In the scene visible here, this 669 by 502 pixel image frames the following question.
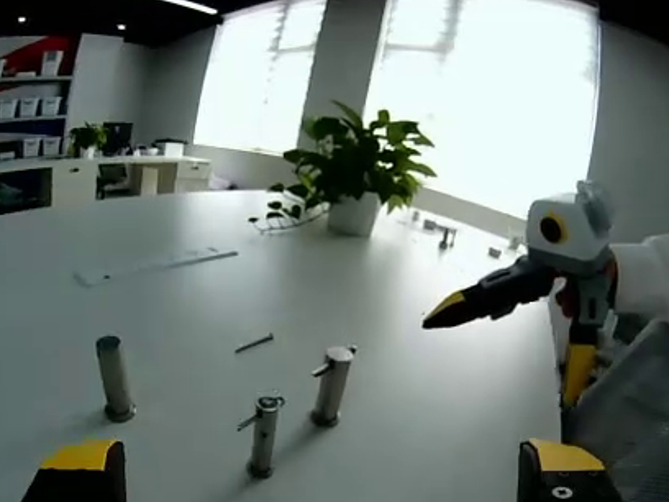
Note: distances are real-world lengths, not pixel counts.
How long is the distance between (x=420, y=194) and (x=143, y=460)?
2.589 meters

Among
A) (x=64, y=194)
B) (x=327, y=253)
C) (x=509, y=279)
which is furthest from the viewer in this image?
(x=64, y=194)

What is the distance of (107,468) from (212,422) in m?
0.181

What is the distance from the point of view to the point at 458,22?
7.255 ft

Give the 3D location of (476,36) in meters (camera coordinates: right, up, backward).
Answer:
(1.105, 1.696, -2.163)

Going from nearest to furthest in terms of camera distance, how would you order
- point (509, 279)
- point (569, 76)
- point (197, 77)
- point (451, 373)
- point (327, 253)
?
1. point (509, 279)
2. point (451, 373)
3. point (327, 253)
4. point (569, 76)
5. point (197, 77)

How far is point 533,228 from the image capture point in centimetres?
27.8

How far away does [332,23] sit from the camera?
2.761 m

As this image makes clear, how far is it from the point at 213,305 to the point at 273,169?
124.54 inches

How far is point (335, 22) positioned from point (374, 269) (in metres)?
3.008

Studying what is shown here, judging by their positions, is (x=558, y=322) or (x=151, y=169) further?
(x=151, y=169)

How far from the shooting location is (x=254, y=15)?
11.061ft

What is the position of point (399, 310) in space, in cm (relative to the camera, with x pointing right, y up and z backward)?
(9.9, -8.9, -51.3)

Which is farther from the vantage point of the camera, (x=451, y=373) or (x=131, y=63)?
(x=131, y=63)

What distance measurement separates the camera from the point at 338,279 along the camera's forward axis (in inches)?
23.45

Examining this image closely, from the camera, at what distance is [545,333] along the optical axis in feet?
1.804

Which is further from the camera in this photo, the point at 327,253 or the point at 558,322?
the point at 558,322

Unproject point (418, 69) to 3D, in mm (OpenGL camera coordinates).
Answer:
(683, 1471, -2464)

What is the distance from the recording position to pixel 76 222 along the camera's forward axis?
0.635 metres

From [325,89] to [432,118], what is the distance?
1.017 meters

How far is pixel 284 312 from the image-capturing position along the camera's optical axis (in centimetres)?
43.4

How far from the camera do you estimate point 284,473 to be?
0.200m

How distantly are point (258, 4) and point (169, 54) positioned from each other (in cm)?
188.2
